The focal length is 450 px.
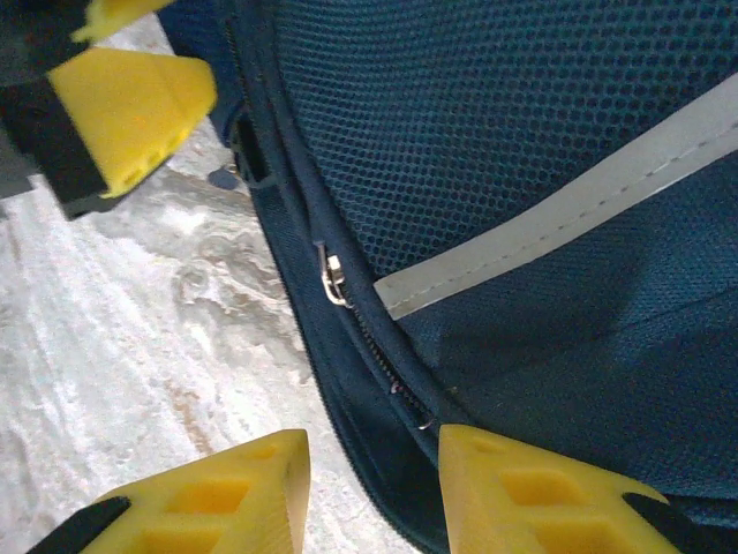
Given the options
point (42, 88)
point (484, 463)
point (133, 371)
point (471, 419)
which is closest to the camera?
point (484, 463)

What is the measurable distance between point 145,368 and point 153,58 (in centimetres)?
16.8

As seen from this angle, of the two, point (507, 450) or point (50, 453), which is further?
point (50, 453)

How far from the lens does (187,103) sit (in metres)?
0.174

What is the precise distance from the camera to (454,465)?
8.0 centimetres

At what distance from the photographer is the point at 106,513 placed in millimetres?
60

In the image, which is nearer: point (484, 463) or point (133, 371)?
point (484, 463)

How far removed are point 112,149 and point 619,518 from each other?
0.179m

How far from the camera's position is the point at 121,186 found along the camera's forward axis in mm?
163

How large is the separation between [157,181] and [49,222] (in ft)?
0.391

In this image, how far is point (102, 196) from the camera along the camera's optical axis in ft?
0.530

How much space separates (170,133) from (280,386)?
11.7 centimetres

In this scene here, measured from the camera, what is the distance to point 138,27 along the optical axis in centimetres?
26.4

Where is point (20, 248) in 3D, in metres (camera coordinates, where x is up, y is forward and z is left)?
(0.021, 0.330, 0.259)

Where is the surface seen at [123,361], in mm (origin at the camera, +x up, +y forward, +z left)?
(-50, 266, 147)

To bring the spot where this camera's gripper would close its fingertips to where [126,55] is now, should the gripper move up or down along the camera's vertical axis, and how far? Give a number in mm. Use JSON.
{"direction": "up", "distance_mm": 118}

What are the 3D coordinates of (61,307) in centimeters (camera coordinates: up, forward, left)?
(-2.0, 30.1, 20.8)

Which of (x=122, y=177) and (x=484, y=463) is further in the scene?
(x=122, y=177)

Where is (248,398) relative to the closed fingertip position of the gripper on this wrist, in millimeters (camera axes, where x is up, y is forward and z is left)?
(-23, 125, 60)

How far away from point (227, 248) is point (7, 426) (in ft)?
0.856

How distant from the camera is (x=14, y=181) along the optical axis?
0.110 metres

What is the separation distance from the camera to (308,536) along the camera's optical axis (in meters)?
0.200

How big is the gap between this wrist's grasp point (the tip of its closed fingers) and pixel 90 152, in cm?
14.2

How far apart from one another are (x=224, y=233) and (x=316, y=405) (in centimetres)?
9.8

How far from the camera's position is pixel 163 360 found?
0.819 feet

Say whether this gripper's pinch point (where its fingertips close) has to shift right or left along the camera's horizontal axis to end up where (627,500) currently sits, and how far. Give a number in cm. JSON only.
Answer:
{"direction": "right", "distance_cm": 3.5}

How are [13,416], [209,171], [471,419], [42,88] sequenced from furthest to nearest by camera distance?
[13,416] → [209,171] → [42,88] → [471,419]
